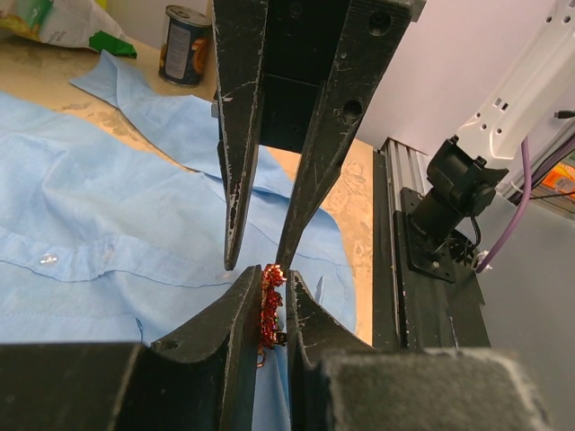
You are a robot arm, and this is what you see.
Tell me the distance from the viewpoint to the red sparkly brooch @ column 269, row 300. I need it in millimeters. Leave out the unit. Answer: 134
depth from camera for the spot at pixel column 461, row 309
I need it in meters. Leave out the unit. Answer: 0.444
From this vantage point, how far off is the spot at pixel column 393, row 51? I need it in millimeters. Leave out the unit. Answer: 129
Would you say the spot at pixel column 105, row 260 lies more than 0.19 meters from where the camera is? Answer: Yep
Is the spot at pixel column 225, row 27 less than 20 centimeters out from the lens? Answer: Yep
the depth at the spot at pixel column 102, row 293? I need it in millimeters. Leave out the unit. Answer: 288
